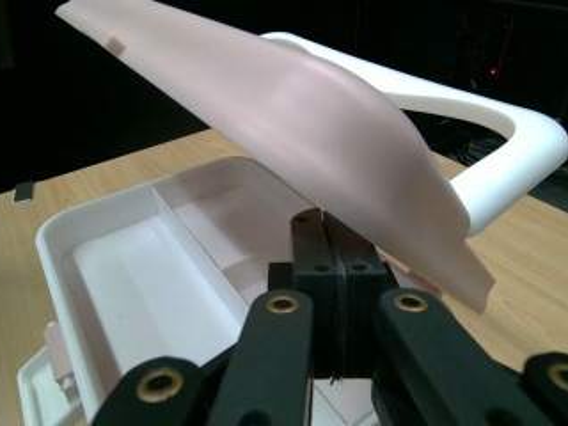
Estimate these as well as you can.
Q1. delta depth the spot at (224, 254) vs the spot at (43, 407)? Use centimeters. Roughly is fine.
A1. About 7 centimetres.

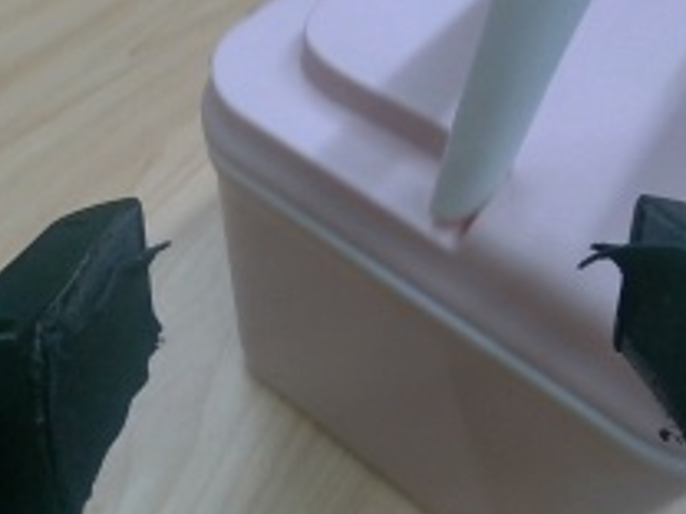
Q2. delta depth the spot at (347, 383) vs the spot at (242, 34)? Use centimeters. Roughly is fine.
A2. About 4 centimetres.

